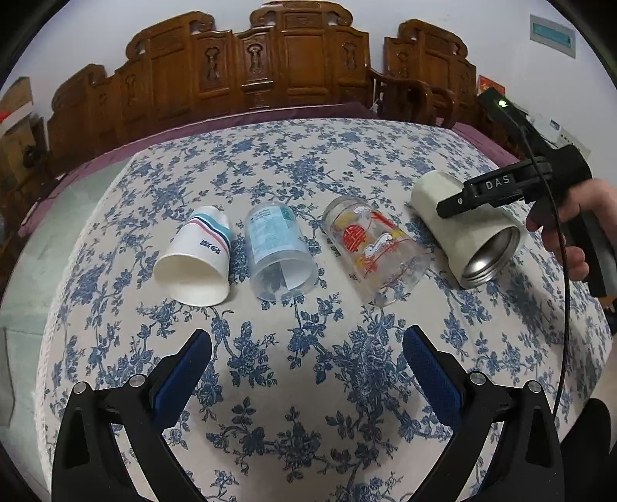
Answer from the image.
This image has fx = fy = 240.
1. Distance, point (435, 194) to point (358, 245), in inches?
Somewhere around 5.0 inches.
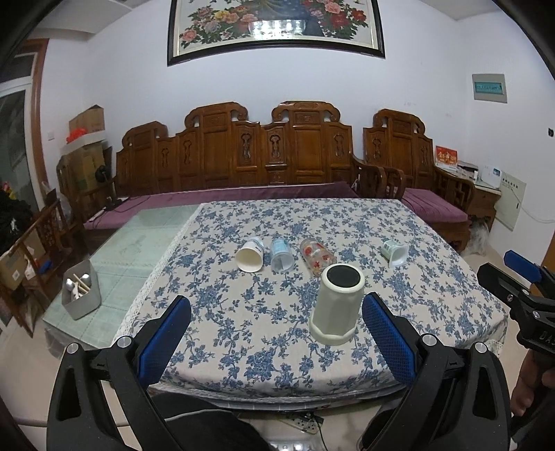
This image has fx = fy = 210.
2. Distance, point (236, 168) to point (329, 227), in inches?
Somewhere around 42.4 inches.
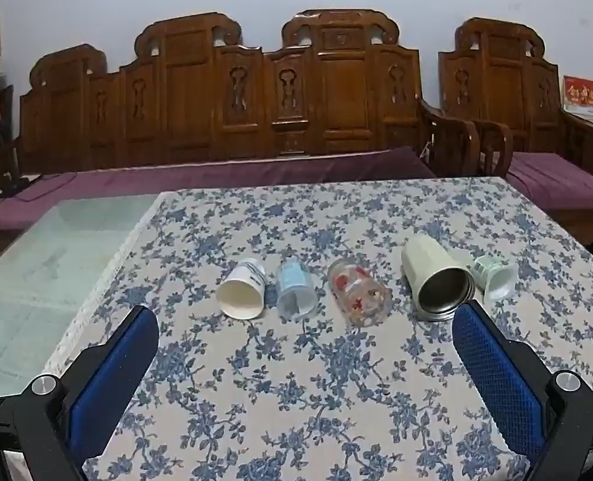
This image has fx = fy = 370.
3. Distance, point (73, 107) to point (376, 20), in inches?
Somewhere around 60.8 inches.
